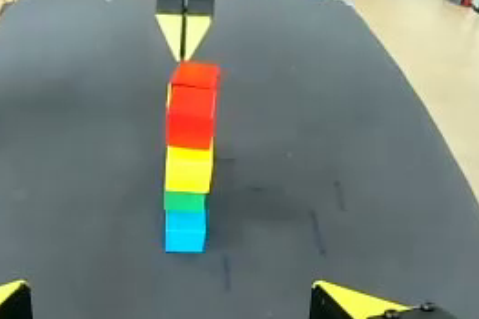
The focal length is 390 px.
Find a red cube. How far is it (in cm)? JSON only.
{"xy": [192, 115], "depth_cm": 24.3}
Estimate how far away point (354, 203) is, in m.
0.34
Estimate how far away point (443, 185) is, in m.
0.36
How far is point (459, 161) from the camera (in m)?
1.50
